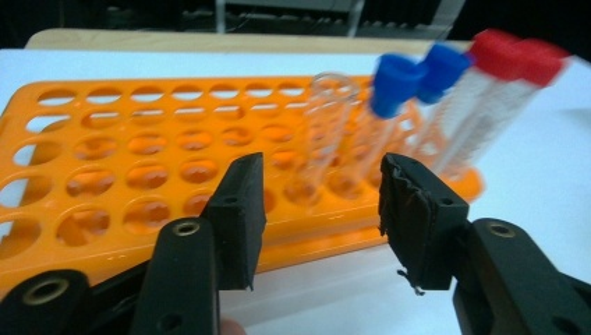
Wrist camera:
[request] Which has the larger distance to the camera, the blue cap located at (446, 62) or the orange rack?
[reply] orange rack
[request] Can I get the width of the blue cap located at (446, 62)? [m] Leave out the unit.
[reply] 0.013
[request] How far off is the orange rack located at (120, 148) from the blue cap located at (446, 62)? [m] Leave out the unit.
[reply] 0.147
